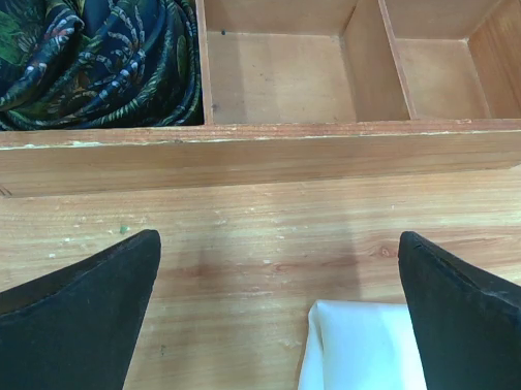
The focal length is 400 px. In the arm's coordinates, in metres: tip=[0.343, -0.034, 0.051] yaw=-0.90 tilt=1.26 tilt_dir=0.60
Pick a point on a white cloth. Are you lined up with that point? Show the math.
White cloth: pixel (363, 385)
Spot straight below the gripper: (262, 262)
Gap right in the image: about 0.041 m
Gap up in the image: about -0.051 m
Image right, in the arm's axes = (cos(yaw), sin(yaw)) = (cos(-0.90), sin(-0.90)) = (0.622, -0.783)
Image up, in the arm's axes = (-sin(yaw), cos(yaw)) = (0.783, 0.622)
Move = gap right * image right + gap up * image up = 0.041 * (0.622, -0.783) + (-0.051) * (0.783, 0.622) = (-0.014, -0.064) m
Goal = tip + move = (0.343, -0.034) + (-0.014, -0.064) = (0.329, -0.098) m
Length of the move = sqrt((-0.014)^2 + (-0.064)^2) = 0.066 m
Lined up (within 0.02 m)? 0.066 >= 0.02, so no
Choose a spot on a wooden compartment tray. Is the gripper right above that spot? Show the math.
Wooden compartment tray: pixel (358, 60)
Spot straight below the gripper: (262, 262)
Gap right in the image: about 0.045 m
Gap up in the image: about 0.107 m
Image right, in the arm's axes = (cos(yaw), sin(yaw)) = (cos(-0.90), sin(-0.90)) = (0.622, -0.783)
Image up, in the arm's axes = (-sin(yaw), cos(yaw)) = (0.783, 0.622)
Move = gap right * image right + gap up * image up = 0.045 * (0.622, -0.783) + 0.107 * (0.783, 0.622) = (0.112, 0.031) m
Goal = tip + move = (0.343, -0.034) + (0.112, 0.031) = (0.455, -0.003) m
Length of the move = sqrt(0.112^2 + 0.031^2) = 0.116 m
Lined up (within 0.02 m)? 0.116 >= 0.02, so no
